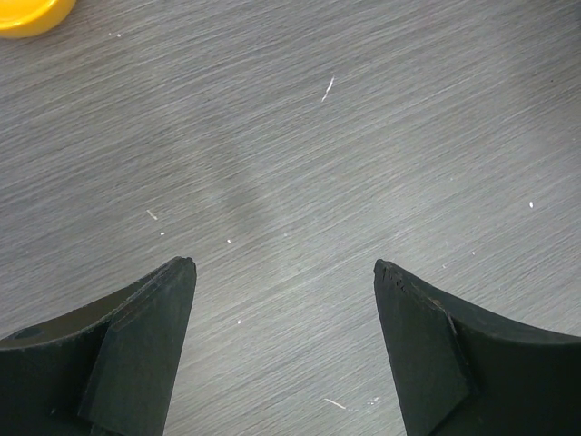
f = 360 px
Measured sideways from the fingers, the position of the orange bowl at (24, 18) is 0.159 metres left.
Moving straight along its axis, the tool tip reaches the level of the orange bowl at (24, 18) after 0.154 metres.
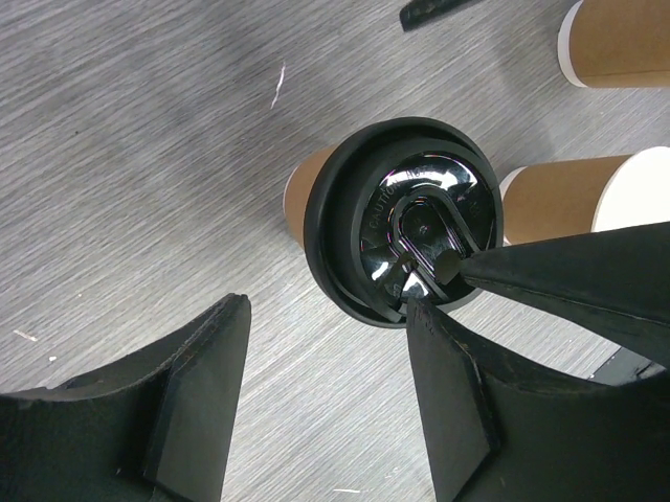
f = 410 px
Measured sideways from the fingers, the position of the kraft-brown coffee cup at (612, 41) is 0.179 metres right.
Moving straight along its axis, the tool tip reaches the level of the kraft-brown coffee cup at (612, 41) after 0.183 metres.
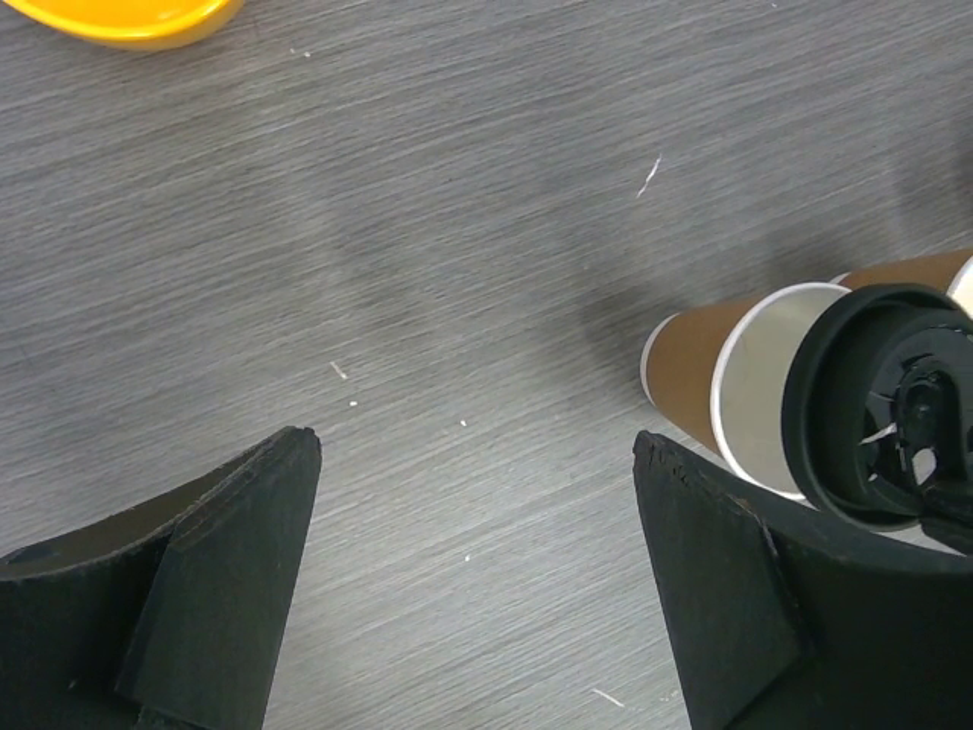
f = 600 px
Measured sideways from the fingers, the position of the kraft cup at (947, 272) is 0.201 metres right.
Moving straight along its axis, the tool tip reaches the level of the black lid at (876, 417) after 0.027 metres.
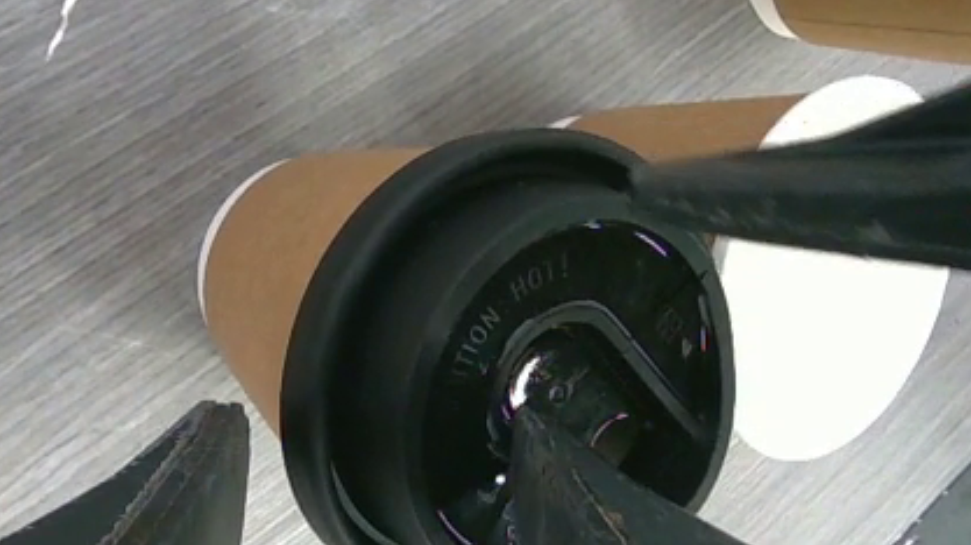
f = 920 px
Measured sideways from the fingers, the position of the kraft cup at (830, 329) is 0.103 metres right.
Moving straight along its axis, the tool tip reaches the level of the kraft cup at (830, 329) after 0.048 metres.
